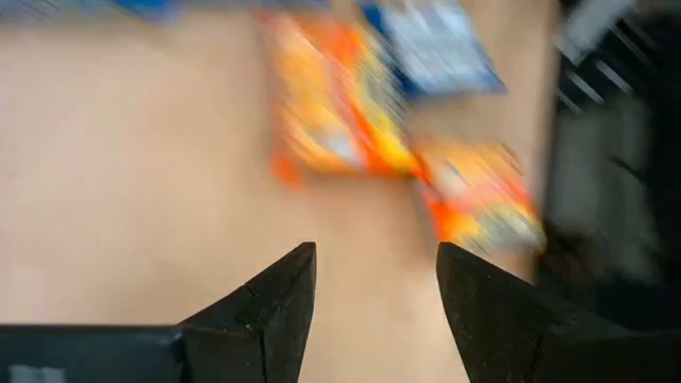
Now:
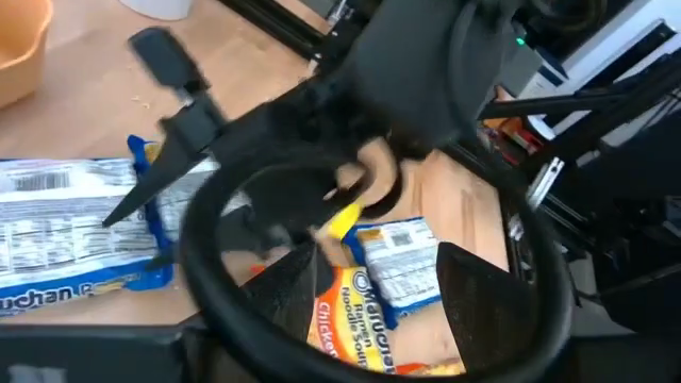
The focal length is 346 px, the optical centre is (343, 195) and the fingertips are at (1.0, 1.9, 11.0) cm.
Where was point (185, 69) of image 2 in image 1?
out of view
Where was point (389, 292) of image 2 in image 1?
[416, 71]
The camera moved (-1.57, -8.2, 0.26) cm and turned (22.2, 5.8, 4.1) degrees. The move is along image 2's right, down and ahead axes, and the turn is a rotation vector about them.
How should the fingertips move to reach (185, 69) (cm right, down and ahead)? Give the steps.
In image 1: out of view, so can't triangulate
Depth ≈ 18.6 cm
Right of the camera = (x - centre x) * depth / focal length = (185 - 343) * 18.6 / 346 = -8.5 cm
Down from the camera = (y - centre y) * depth / focal length = (69 - 195) * 18.6 / 346 = -6.8 cm
From the fingertips = (right, down, depth) - fingertips = (-8.5, -6.8, 18.6) - (1.0, 1.9, 11.0) = (-9.5, -8.7, 7.6) cm
Is that point where the fingertips would close? no
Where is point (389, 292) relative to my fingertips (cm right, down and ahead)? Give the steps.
In image 1: (416, 71)
Lens distortion: small
Corrected for the turn = (416, 71) rotated by (-22.2, -5.8, -4.1) degrees = (373, 207)
Parallax in y = 207 - 292 = -85 px
Pixels from centre = 207 - 195 = 12 px
Depth = (focal length * move down - pixels from centre * move ahead) / parallax = (346 * (-8.2) - 12 * 0.26) / (-85) = (-2837.2 - 3.12) / (-85) = -2840.32 / (-85) = 33.4 cm
Right of the camera = (x - centre x) * depth / focal length = (389 - 343) * 33.4 / 346 = 4.4 cm
Down from the camera = (y - centre y) * depth / focal length = (292 - 195) * 33.4 / 346 = 9.4 cm
From the fingertips = (right, down, depth) - fingertips = (4.4, 9.4, 33.4) - (1.0, 1.9, 11.0) = (3.4, 7.5, 22.4) cm
Is that point where the fingertips would close? no
